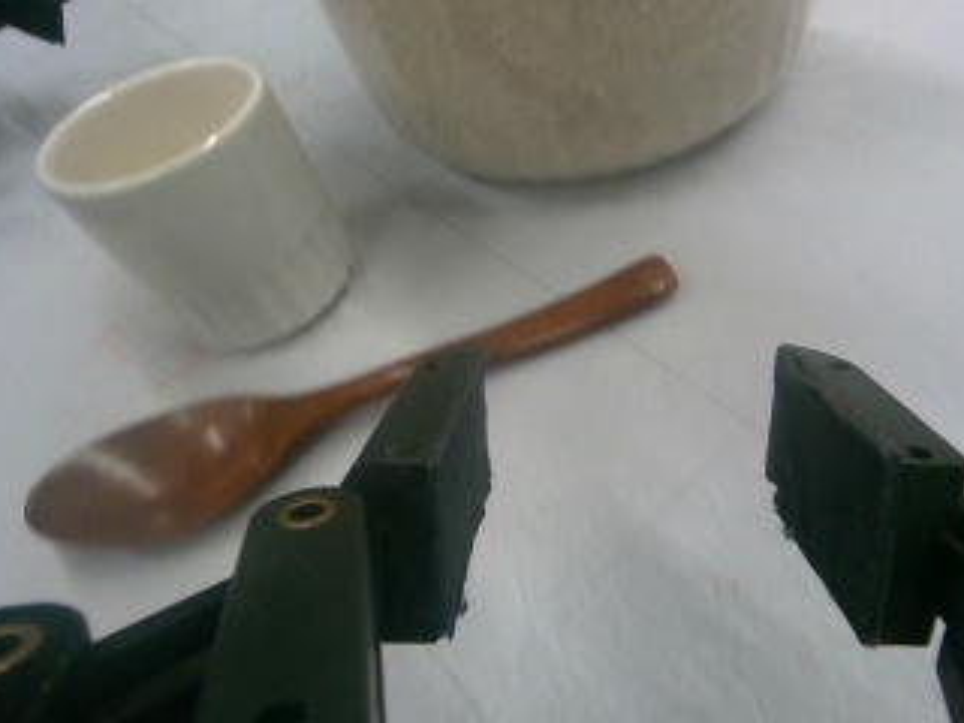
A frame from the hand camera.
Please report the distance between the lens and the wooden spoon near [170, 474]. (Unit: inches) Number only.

6.9

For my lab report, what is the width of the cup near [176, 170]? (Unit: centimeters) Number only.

6.0

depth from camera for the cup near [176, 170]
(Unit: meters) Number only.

0.160

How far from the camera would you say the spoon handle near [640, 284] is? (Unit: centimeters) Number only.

19.6

